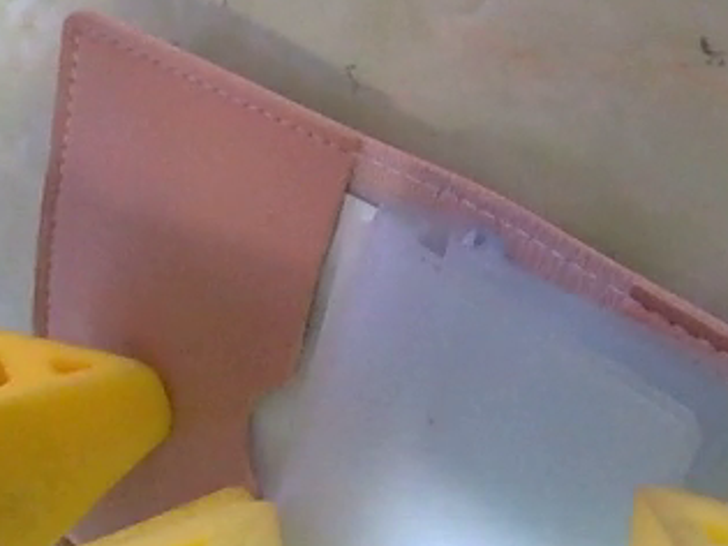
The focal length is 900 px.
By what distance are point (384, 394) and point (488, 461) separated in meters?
0.019

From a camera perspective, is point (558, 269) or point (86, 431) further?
point (86, 431)

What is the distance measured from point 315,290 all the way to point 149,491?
0.193ft

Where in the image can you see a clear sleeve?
[474, 436]

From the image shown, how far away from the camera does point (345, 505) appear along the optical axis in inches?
5.46

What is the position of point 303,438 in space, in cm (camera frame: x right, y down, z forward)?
(-0.9, 2.5, 14.4)

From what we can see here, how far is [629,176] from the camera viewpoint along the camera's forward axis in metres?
0.109

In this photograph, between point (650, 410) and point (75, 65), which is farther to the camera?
point (75, 65)

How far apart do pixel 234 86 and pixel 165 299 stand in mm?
40

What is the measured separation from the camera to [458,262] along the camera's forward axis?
12.2cm

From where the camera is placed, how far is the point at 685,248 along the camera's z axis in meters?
0.106

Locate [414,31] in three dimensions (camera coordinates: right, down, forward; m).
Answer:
(0.007, -0.034, 0.125)

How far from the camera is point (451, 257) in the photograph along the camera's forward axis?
0.404 feet

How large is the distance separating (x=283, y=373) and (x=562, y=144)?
59 millimetres

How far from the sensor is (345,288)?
135 mm

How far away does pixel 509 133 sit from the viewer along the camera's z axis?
0.389 ft

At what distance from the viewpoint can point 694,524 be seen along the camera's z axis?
0.081 metres
